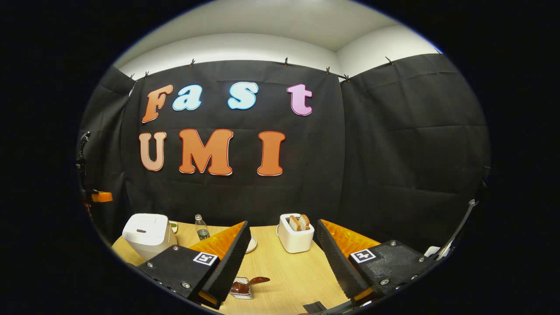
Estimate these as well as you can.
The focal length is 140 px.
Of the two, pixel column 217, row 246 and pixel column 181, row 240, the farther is pixel column 181, row 240.
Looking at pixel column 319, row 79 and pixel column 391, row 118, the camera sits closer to pixel column 391, row 118.
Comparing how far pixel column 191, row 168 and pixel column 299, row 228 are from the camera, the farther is pixel column 191, row 168.
